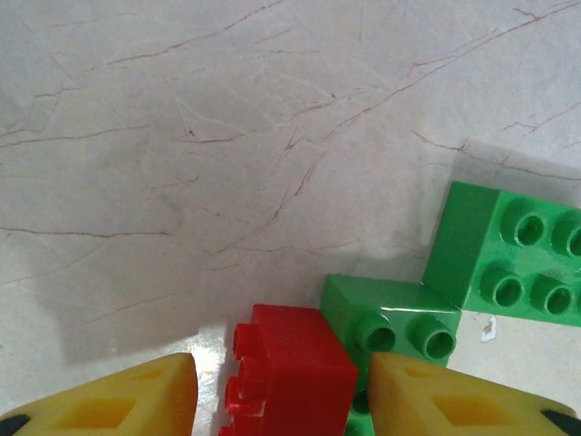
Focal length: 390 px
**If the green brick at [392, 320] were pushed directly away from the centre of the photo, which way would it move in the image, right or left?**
right

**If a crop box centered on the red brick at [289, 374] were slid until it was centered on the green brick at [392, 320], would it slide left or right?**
right

